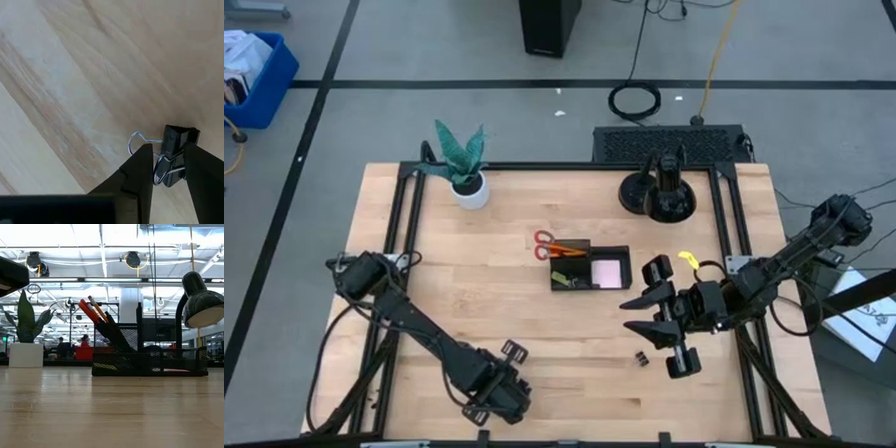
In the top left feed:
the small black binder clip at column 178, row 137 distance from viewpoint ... 10.5 cm
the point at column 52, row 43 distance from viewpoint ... 12.4 cm
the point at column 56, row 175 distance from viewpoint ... 14.2 cm
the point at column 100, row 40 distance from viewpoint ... 11.6 cm
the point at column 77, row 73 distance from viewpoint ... 12.3 cm
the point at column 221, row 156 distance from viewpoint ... 11.2 cm
